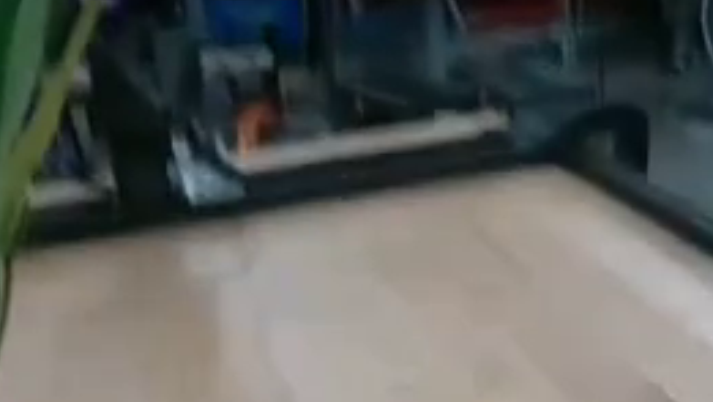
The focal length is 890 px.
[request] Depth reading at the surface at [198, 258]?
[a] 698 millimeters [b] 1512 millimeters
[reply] a
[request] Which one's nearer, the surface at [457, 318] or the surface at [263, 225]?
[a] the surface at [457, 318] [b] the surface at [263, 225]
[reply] a
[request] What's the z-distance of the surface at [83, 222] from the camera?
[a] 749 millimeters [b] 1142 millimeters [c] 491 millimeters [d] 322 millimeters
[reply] a
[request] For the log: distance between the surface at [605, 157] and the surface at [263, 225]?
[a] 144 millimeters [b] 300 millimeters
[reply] b
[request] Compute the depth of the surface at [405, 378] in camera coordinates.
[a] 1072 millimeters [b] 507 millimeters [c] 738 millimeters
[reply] b
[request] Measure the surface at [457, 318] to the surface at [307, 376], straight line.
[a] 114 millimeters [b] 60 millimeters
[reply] a
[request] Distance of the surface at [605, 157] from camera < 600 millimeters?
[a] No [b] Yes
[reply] a
